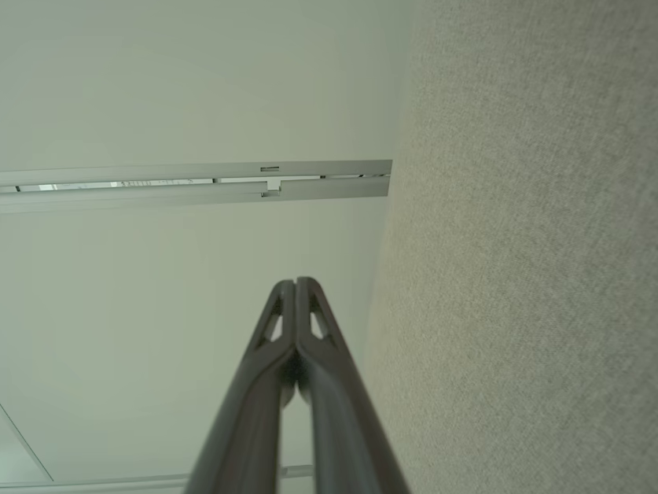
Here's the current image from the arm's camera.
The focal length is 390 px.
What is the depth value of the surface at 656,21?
Roughly 13.4cm from the viewpoint.
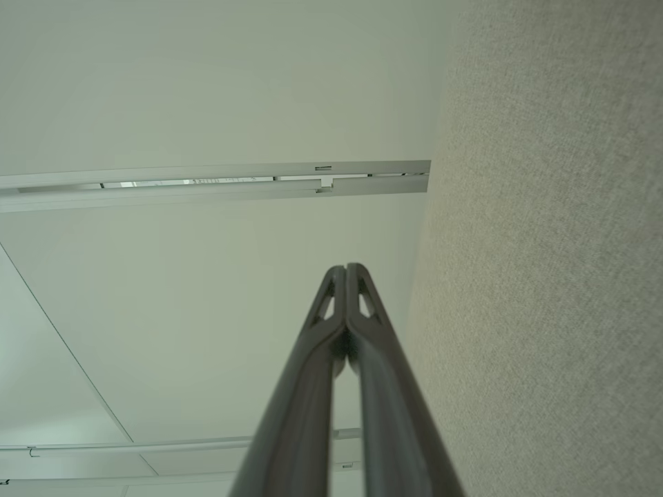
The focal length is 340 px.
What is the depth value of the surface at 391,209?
Roughly 78.3cm from the viewpoint.
